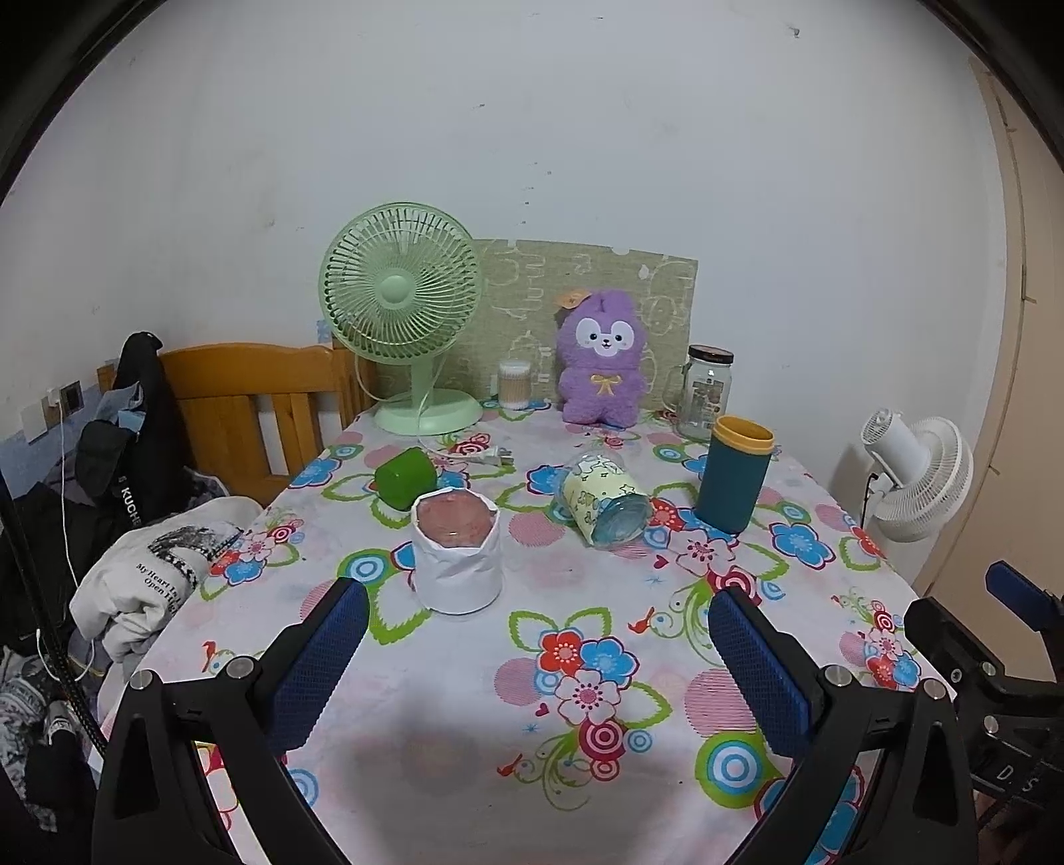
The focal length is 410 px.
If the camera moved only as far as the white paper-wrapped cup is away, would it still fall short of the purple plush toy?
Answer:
yes
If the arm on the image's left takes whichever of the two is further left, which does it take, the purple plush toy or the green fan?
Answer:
the green fan
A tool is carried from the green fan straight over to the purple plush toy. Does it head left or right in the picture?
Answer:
right
